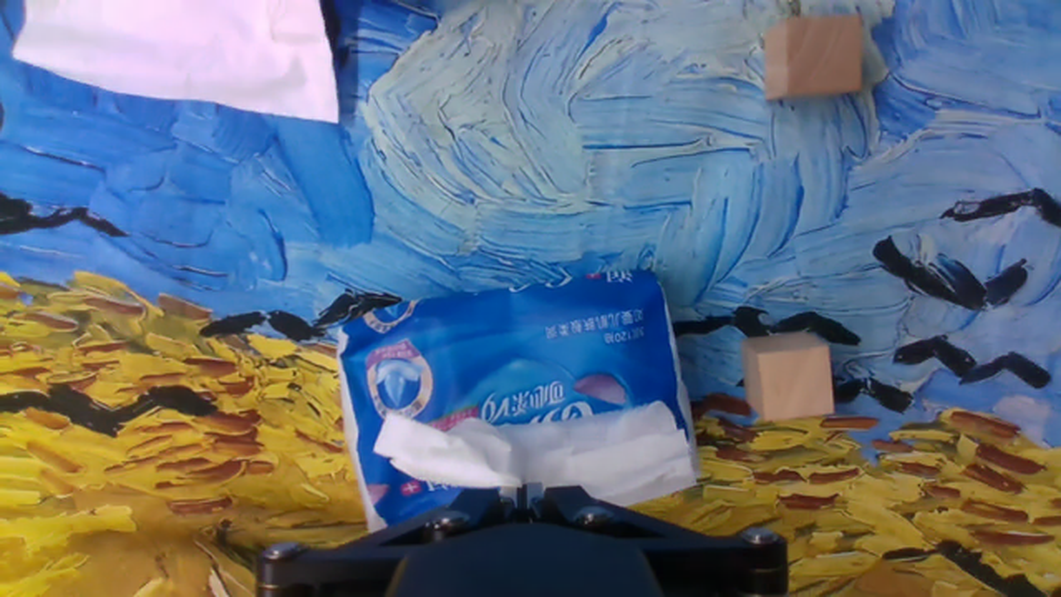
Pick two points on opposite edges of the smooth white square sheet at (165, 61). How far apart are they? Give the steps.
Real size: about 13.8 cm
Edge pixels: (19, 61), (332, 61)
Size in pixels = 332 - 19 = 313 px
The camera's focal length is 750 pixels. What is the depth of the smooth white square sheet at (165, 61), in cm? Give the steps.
Distance from the camera = focal length * real size / size in pixels = 750 * 13.8 / 313 = 33.1 cm
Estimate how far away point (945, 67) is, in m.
0.324
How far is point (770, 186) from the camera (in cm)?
33.2
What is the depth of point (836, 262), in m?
0.338
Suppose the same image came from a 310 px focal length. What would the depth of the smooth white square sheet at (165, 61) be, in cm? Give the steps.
Distance from the camera = focal length * real size / size in pixels = 310 * 13.8 / 313 = 13.7 cm
